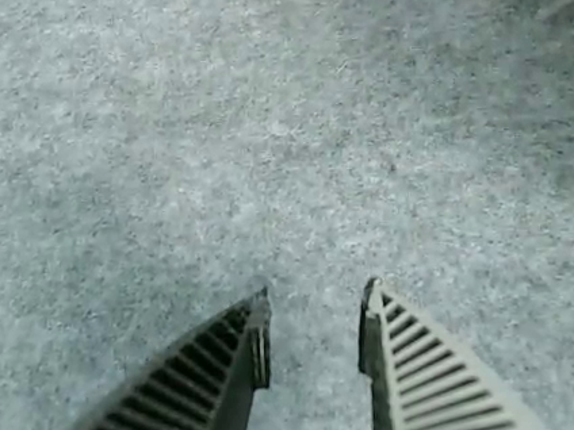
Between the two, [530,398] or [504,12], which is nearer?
[530,398]

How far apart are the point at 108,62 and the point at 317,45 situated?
85 mm

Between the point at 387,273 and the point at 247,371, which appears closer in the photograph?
the point at 247,371

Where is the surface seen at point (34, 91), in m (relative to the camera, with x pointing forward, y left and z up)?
(0.250, 0.102, 0.050)

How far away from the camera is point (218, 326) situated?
12.1 cm

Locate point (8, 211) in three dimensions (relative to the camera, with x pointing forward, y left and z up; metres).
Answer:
(0.224, 0.101, 0.001)

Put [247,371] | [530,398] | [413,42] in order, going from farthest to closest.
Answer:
[413,42]
[530,398]
[247,371]

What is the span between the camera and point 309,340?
0.177 metres

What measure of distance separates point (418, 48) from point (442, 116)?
3.2cm

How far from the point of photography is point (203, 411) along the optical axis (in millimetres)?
96

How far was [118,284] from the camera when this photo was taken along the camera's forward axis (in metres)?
0.200

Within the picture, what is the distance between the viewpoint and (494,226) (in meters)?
0.181

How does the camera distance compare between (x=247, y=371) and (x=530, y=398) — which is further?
(x=530, y=398)

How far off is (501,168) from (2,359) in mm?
169

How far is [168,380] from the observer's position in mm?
103

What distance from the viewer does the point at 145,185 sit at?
0.216 m

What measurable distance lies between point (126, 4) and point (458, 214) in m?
0.168

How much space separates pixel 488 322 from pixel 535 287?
1.7 cm

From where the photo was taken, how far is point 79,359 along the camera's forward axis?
19.1 centimetres

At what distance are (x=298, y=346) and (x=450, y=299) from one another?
0.149 feet

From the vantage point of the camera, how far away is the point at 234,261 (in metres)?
0.195

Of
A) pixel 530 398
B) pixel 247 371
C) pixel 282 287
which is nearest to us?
pixel 247 371

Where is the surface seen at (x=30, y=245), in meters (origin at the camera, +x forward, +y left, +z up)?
(0.215, 0.089, -0.011)
